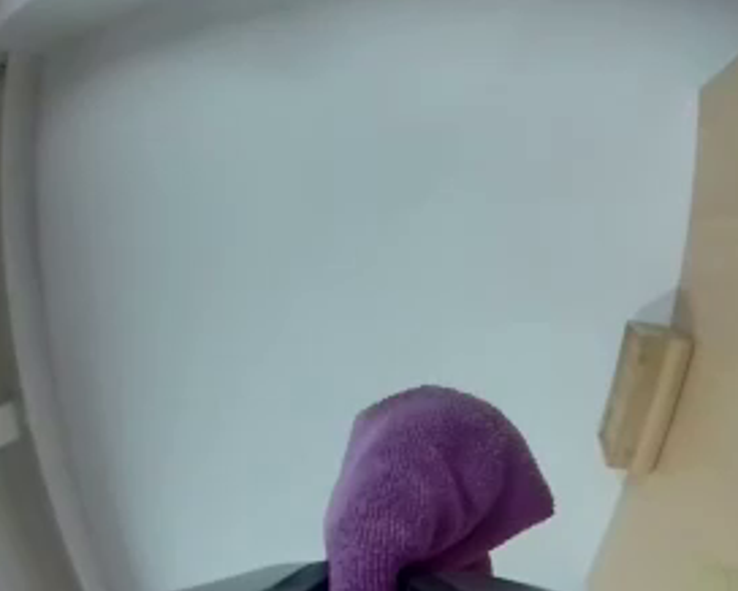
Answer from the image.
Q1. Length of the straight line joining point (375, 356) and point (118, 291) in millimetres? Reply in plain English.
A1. The actual distance between point (375, 356) and point (118, 291) is close to 746 millimeters.

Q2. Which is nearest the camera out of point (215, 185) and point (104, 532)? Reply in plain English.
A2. Point (215, 185) and point (104, 532) differ in depth, and the closer of them is point (215, 185).

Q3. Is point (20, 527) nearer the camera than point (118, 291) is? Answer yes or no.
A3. no

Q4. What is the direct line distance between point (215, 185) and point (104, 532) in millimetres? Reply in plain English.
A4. The direct distance between point (215, 185) and point (104, 532) works out to 1415 millimeters.

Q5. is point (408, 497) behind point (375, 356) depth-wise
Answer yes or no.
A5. no

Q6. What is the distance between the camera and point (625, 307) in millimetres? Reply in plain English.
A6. Relative to the camera, point (625, 307) sits at a depth of 633 millimeters.

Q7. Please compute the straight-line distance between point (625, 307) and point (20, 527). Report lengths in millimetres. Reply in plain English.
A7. The distance of point (625, 307) from point (20, 527) is about 2278 millimeters.

